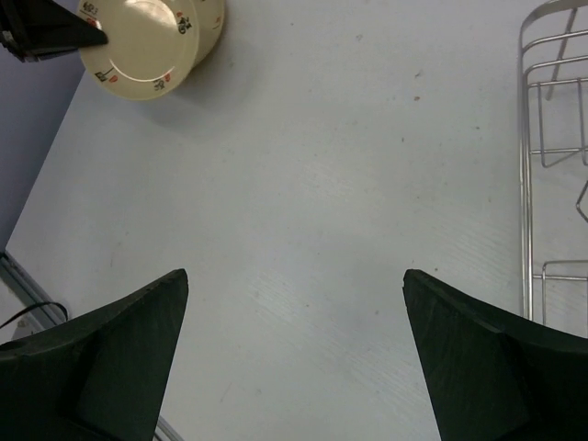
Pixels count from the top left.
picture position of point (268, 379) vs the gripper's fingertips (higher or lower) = lower
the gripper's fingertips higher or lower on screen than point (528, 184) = lower
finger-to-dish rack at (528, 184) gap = 11.2 inches
